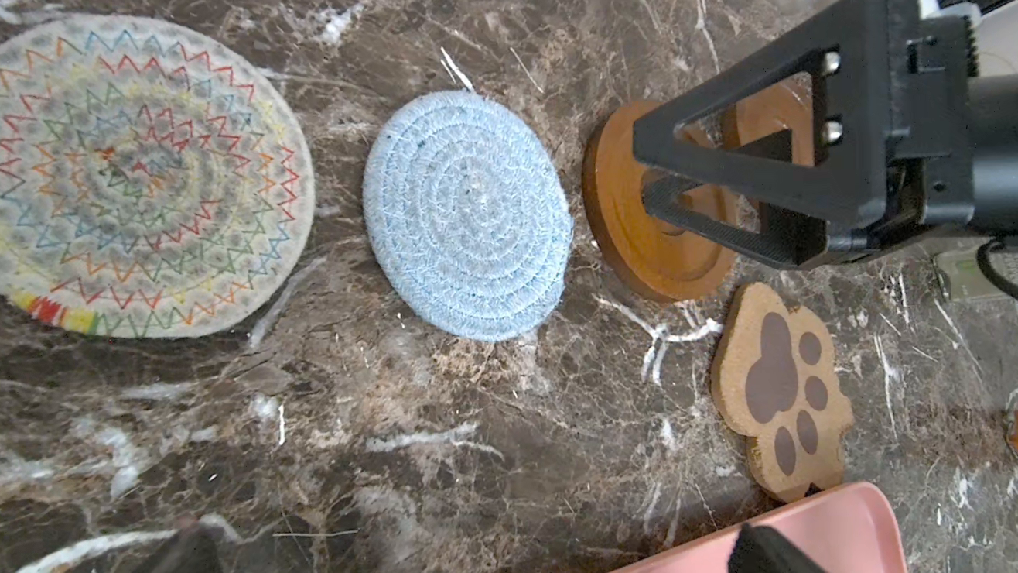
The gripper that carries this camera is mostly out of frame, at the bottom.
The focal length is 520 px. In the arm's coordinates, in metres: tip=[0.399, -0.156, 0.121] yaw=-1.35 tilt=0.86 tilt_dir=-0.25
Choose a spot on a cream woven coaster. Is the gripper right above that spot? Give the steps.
Cream woven coaster: pixel (122, 175)
Going straight down, the gripper lands at: (327, 494)
Error right in the image: about -0.075 m
Error up in the image: about 0.096 m
Image right, in the arm's axes = (cos(yaw), sin(yaw)) = (cos(-1.35), sin(-1.35)) = (0.219, -0.976)
Image up, in the arm's axes = (-sin(yaw), cos(yaw)) = (0.976, 0.219)
Move = error right * image right + error up * image up = -0.075 * (0.219, -0.976) + 0.096 * (0.976, 0.219) = (0.077, 0.094) m
Goal = tip + move = (0.399, -0.156) + (0.077, 0.094) = (0.476, -0.062) m
Distance to move = sqrt(0.077^2 + 0.094^2) = 0.122 m
Lined up (within 0.02 m)? 0.122 >= 0.02, so no
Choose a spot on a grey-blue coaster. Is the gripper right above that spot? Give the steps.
Grey-blue coaster: pixel (469, 216)
Going straight down, the gripper lands at: (327, 494)
Error right in the image: about 0.052 m
Error up in the image: about 0.105 m
Image right, in the arm's axes = (cos(yaw), sin(yaw)) = (cos(-1.35), sin(-1.35)) = (0.219, -0.976)
Image up, in the arm's axes = (-sin(yaw), cos(yaw)) = (0.976, 0.219)
Move = error right * image right + error up * image up = 0.052 * (0.219, -0.976) + 0.105 * (0.976, 0.219) = (0.114, -0.028) m
Goal = tip + move = (0.399, -0.156) + (0.114, -0.028) = (0.513, -0.184) m
Distance to move = sqrt(0.114^2 + (-0.028)^2) = 0.117 m
Lined up (within 0.02 m)? 0.117 >= 0.02, so no
